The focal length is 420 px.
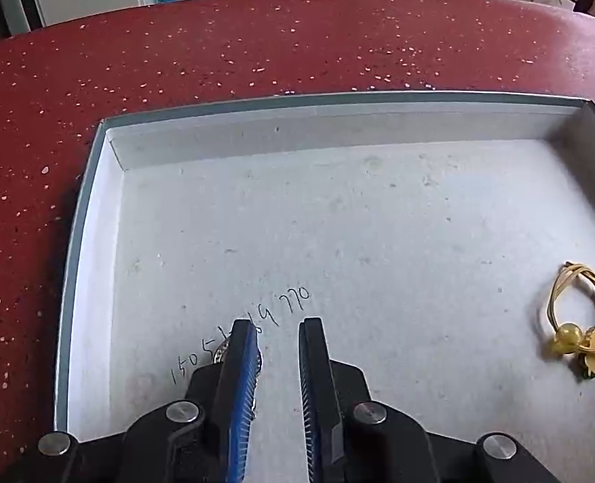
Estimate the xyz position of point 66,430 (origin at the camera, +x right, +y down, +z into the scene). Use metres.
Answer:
(-0.071, 0.060, 0.107)

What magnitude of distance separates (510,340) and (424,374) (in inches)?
1.73

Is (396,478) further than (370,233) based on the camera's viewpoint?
No

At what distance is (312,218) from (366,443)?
0.414ft

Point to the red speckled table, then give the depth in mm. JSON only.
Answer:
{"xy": [4, 141], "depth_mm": 221}

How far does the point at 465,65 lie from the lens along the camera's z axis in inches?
11.06

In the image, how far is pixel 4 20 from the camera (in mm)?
771

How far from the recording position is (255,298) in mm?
168

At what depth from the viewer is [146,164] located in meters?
0.203

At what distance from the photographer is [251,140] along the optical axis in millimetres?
203

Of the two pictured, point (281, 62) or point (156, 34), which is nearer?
point (281, 62)

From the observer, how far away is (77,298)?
0.135 metres

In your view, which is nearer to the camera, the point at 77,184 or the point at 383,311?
the point at 383,311

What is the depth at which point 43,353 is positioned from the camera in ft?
0.497

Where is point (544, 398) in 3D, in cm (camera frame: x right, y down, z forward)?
(10.5, 6.7, 14.6)

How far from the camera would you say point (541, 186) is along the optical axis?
21.2 cm

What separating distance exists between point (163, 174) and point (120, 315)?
0.077 m

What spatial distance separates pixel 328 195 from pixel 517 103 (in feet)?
0.416
